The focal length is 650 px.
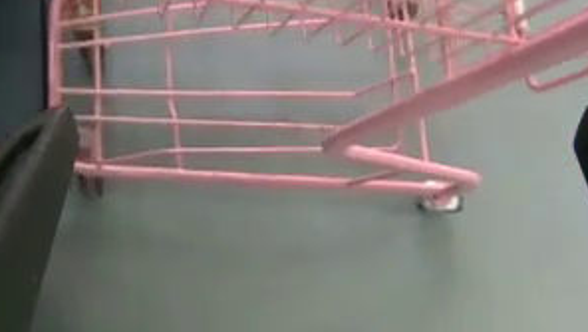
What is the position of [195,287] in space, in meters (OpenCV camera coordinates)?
(-0.148, 0.182, 0.982)

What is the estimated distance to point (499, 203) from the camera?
3.594 ft

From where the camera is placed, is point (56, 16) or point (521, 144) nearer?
point (56, 16)

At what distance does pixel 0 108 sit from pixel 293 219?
451mm

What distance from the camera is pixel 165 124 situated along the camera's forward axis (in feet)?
3.163

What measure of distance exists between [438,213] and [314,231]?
0.677 ft

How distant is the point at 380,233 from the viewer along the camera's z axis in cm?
104.7

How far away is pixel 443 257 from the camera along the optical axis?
106.1 centimetres

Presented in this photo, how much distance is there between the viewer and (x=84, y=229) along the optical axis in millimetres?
958

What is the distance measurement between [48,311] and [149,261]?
158mm

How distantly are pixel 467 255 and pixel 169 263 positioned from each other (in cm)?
47.4

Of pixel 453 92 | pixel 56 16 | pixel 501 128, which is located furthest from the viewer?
pixel 501 128

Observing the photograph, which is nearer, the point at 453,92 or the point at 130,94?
the point at 453,92

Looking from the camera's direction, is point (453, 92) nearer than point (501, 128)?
Yes

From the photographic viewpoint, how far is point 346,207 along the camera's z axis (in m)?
1.044

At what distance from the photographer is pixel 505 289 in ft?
3.508

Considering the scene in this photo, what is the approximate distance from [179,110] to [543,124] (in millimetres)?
621

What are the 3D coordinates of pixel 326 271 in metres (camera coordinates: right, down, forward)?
(0.050, 0.163, 1.022)

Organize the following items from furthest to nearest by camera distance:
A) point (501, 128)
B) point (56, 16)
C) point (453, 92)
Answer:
point (501, 128)
point (56, 16)
point (453, 92)

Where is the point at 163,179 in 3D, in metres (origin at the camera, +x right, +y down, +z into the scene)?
(-0.179, 0.020, 0.897)

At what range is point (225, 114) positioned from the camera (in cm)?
100.3

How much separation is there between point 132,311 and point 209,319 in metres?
0.114

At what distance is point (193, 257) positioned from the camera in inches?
38.88
